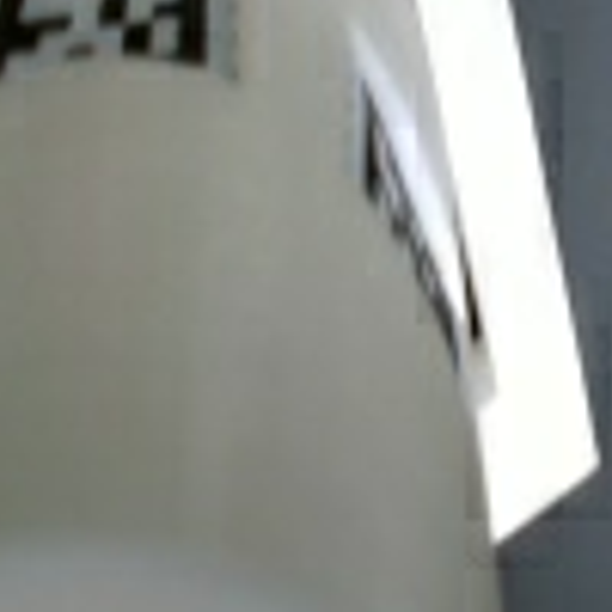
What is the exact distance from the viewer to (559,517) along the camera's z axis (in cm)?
26.8

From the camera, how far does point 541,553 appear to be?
27.0 centimetres

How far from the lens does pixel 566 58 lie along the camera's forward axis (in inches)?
9.80

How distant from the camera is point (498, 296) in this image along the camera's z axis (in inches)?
8.95

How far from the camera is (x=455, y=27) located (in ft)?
0.715

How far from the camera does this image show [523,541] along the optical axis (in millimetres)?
269
